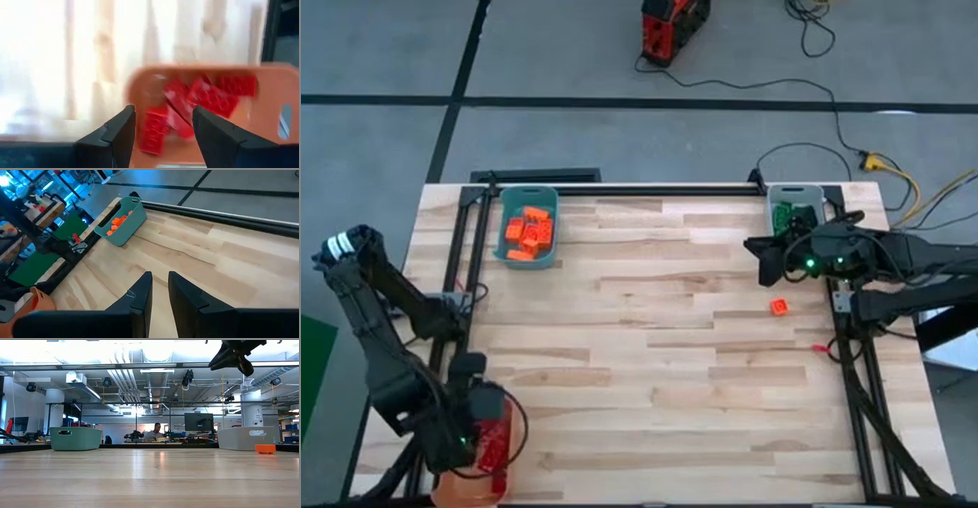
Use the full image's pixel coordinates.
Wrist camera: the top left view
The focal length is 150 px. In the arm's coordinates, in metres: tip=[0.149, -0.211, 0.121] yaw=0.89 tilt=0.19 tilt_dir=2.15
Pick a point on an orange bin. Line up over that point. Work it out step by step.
Orange bin: at (275, 93)
Going straight down, the gripper lands at: (152, 83)
Offset right in the image ≈ 0.154 m
Offset up in the image ≈ -0.004 m
Image right, in the arm's axes = (cos(yaw), sin(yaw)) = (cos(0.89), sin(0.89)) = (0.629, 0.777)
Image up, in the arm's axes = (-sin(yaw), cos(yaw)) = (-0.777, 0.629)
Move = offset right · image right + offset up · image up = 0.154 · (0.629, 0.777) + (-0.004) · (-0.777, 0.629) = (0.100, 0.117) m
New position = tip + move = (0.149, -0.211) + (0.100, 0.117) = (0.249, -0.094) m
Distance to move = √(0.100² + 0.117²) = 0.154 m
Already lined up (within 0.02 m)? 0.154 ≥ 0.02, so no
